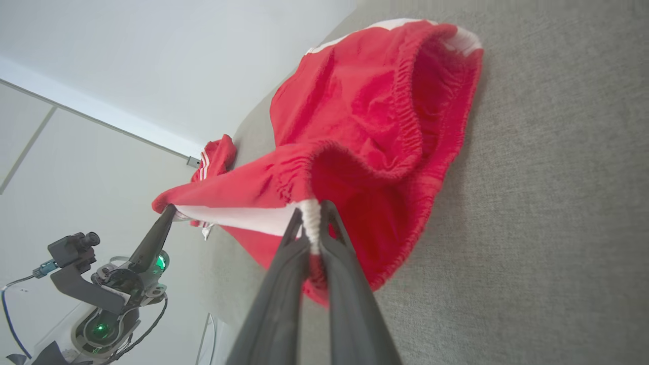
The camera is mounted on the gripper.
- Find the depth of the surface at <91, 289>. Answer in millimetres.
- Around 267 mm
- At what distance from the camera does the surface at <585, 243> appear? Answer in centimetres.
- Around 10.5 cm
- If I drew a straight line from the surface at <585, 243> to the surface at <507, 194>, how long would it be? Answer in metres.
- Around 0.040 m
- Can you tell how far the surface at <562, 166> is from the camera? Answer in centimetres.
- Around 12.0 cm
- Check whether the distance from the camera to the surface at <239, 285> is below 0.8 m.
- Yes
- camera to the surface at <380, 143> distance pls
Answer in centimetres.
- Around 17.7 cm
